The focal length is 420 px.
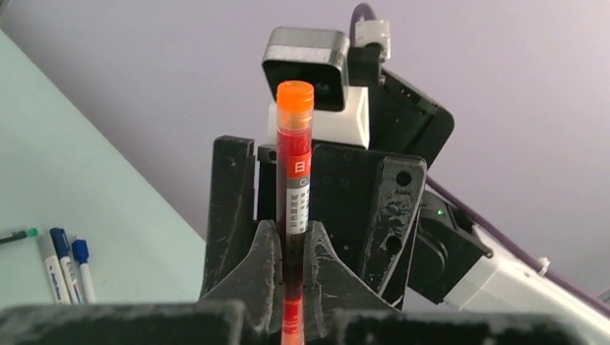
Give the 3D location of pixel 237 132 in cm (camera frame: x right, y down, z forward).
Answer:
(-11.1, -6.6, 69.4)

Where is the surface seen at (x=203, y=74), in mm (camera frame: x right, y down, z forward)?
(-164, -158, 682)

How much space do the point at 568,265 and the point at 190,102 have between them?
653 mm

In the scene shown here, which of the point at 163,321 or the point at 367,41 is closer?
the point at 163,321

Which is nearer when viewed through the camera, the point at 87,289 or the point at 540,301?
the point at 540,301

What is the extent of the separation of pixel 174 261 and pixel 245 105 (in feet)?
0.871

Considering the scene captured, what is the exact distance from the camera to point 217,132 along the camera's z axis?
2.295 feet

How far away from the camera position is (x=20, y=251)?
0.442 m

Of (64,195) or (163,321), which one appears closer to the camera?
(163,321)

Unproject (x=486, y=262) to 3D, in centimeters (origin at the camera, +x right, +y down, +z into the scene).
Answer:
(12.9, 6.4, 29.9)

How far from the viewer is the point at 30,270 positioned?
43.6cm

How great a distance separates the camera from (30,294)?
16.49 inches

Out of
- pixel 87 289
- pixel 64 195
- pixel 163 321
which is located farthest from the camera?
pixel 64 195

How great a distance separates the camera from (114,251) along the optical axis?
538mm

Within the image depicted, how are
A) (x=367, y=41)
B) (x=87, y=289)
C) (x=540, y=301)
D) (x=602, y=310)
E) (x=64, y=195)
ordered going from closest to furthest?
(x=367, y=41) < (x=540, y=301) < (x=602, y=310) < (x=87, y=289) < (x=64, y=195)

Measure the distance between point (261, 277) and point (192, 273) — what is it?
1.838 ft

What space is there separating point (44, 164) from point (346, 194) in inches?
19.06

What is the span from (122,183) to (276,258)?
0.591m

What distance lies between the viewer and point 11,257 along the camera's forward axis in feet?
1.412

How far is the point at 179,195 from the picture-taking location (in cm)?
73.5

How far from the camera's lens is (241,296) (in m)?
0.083

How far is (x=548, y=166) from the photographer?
2.056 ft

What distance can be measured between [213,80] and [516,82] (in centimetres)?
45.8
